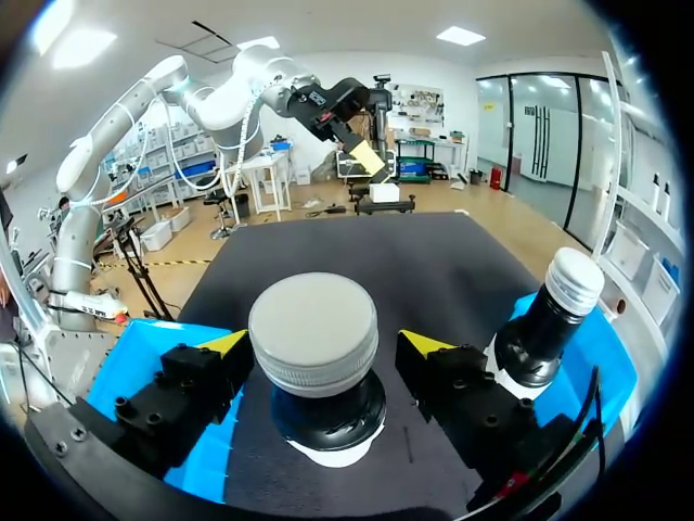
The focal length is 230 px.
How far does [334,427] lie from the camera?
8.4 centimetres

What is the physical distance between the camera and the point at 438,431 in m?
0.163

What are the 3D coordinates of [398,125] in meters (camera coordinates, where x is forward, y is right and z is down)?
(3.621, 1.169, -2.361)

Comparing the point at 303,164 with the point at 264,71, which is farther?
the point at 303,164

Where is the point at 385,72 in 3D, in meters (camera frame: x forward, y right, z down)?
(3.067, 0.906, -3.246)

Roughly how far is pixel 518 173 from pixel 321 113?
4.226 metres

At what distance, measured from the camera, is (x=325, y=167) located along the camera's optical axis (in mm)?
3767

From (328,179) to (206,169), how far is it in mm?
2290

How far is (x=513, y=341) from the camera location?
106 mm

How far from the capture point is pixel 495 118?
9.684 feet

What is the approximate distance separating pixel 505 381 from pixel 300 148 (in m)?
4.217

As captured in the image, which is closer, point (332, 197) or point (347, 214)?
point (347, 214)

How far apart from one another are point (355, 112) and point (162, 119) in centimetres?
489.1

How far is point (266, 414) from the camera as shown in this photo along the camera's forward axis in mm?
192

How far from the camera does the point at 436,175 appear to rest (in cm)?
374.2

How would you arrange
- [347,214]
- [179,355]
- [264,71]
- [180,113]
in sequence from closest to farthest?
1. [179,355]
2. [264,71]
3. [347,214]
4. [180,113]

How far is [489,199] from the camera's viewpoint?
2879 millimetres

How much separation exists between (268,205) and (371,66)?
3.087 meters

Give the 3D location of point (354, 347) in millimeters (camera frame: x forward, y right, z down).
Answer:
(69, 6, 30)

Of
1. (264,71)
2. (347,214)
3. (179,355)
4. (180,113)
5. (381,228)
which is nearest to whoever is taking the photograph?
(179,355)

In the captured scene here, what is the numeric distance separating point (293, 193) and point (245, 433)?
343.7 centimetres

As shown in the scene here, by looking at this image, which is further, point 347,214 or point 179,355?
point 347,214

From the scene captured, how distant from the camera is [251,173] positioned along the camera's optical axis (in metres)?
2.565
